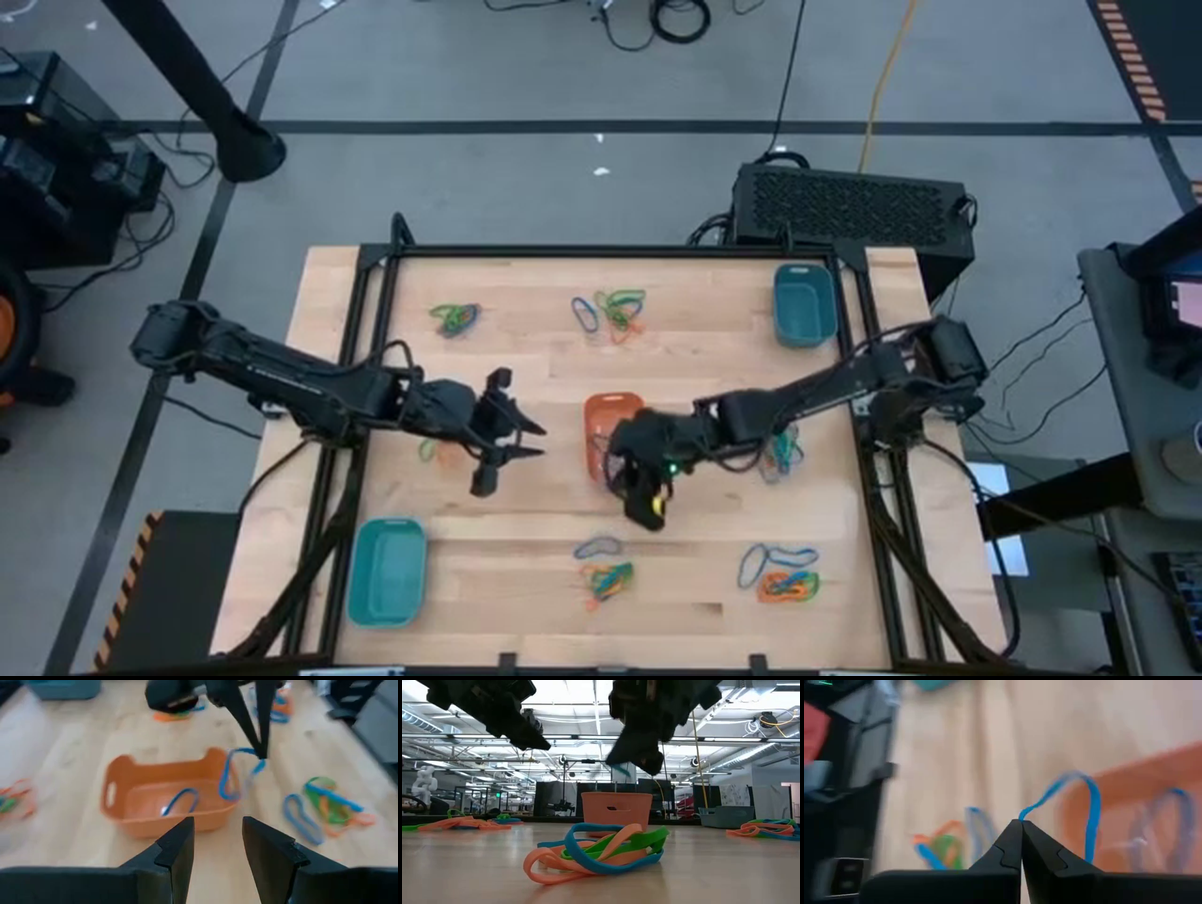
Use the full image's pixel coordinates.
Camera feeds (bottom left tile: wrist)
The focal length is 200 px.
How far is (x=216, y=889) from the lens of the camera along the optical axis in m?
0.217

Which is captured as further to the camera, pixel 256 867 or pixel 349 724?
pixel 349 724

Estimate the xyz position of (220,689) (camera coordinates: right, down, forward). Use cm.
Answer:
(1.7, -9.1, 17.5)

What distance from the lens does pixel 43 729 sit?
38.5cm

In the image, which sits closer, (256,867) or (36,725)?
(256,867)

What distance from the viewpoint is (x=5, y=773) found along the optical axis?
315mm

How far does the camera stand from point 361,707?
0.617 meters

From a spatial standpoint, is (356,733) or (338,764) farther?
(356,733)

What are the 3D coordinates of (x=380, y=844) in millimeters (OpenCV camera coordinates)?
(227, 63, 251)

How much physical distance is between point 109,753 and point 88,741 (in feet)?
0.196

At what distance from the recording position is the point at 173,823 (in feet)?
0.709

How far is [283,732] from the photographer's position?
387 millimetres

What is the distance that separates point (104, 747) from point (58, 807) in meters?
0.128

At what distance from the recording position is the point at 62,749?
0.350 m

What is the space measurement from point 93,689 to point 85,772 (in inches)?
9.63

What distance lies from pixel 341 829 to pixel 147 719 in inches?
15.06

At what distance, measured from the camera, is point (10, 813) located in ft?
0.881
